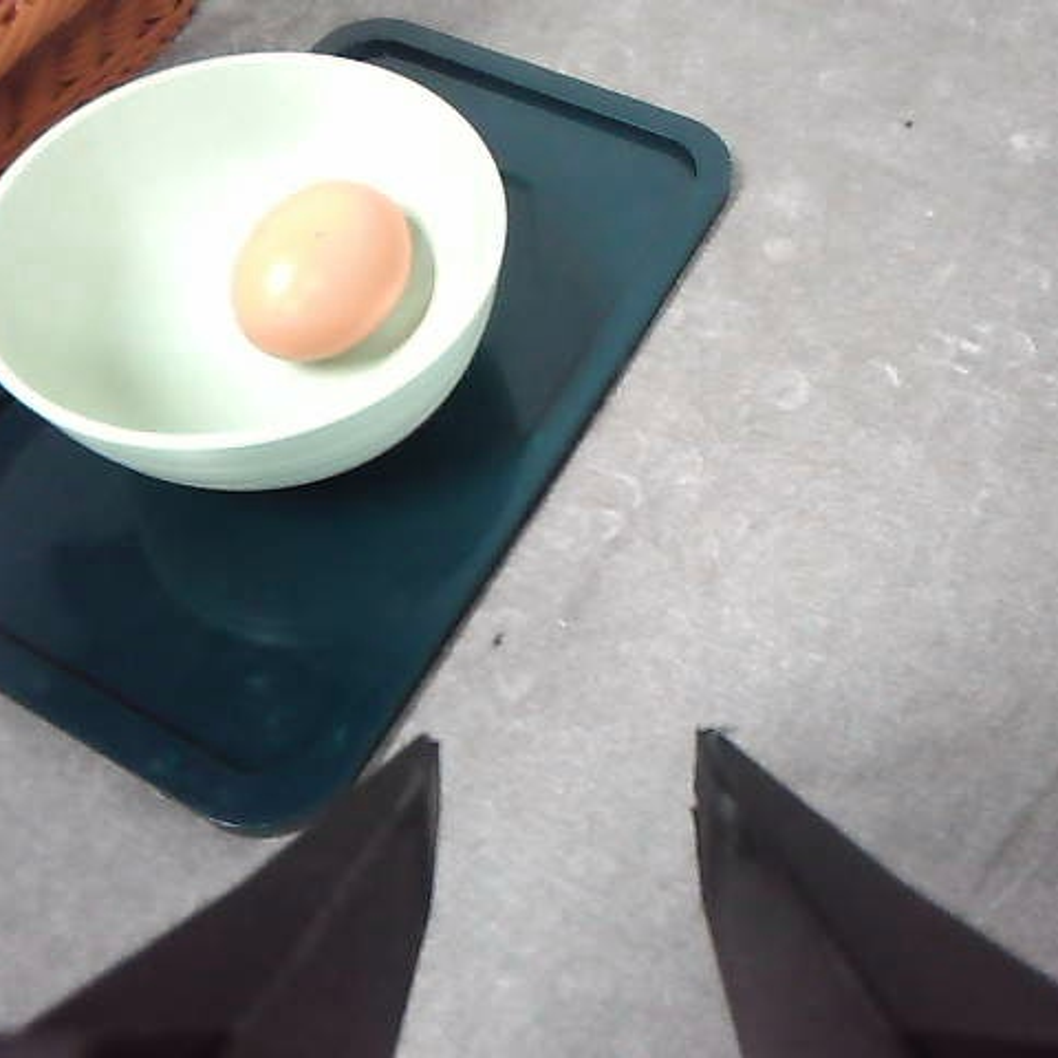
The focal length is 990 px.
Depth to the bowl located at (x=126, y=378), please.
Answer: 27.0cm
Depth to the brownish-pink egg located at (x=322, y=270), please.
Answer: 26.6cm
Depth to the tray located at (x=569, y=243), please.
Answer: 32.2cm
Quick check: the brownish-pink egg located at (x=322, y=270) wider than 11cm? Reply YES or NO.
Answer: NO
